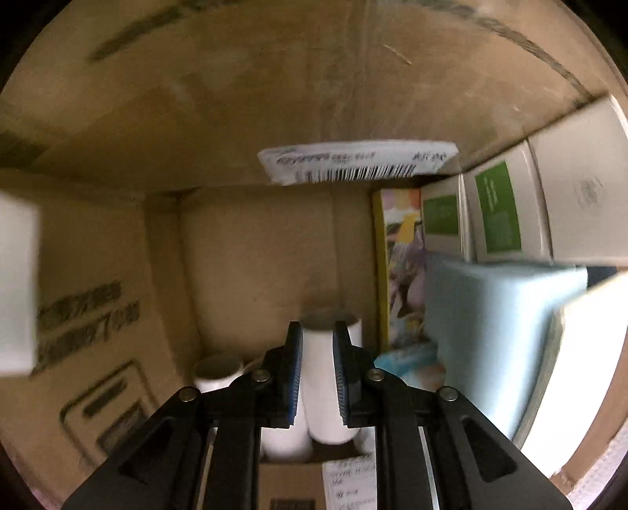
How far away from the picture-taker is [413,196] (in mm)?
187

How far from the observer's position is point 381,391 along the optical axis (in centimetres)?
6.8

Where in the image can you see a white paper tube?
[320, 392]

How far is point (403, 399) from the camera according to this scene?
6.1 centimetres

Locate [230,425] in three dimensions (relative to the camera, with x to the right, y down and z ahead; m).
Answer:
(-0.022, 0.043, 0.051)

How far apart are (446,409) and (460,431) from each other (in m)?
0.010

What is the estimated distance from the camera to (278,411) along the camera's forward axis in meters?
0.065

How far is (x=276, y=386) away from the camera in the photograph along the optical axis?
0.075 meters

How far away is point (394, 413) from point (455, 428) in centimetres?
1.8

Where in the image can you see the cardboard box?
(255,251)

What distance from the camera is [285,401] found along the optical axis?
69 mm

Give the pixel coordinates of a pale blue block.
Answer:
[495, 314]

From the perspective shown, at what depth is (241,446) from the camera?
0.144 ft

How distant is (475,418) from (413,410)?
2.0cm

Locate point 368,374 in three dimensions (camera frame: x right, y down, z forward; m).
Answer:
(0.019, 0.039, 0.077)

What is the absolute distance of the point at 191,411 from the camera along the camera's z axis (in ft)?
0.175

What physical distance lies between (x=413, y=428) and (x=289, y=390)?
0.042m
